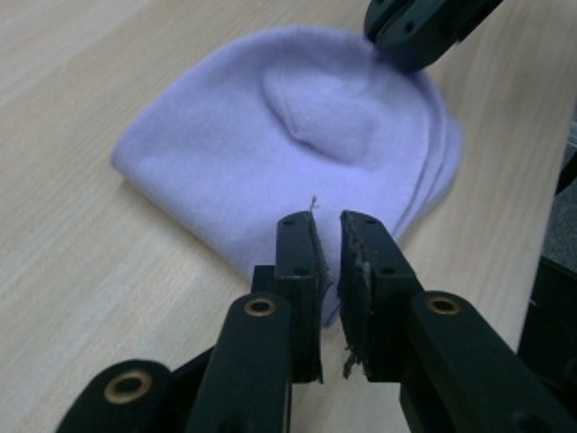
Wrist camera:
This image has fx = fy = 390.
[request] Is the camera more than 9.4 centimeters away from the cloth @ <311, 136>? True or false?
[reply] true
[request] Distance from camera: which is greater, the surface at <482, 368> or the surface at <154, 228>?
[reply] the surface at <154, 228>
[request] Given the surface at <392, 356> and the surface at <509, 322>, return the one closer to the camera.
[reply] the surface at <392, 356>
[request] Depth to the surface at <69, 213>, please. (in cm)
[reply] about 12.6 centimeters
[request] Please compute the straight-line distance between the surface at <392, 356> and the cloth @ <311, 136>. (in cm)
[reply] about 7.3 centimeters
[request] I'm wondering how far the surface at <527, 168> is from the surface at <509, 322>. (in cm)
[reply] about 7.1 centimeters
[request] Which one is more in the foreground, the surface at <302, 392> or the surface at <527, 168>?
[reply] the surface at <302, 392>
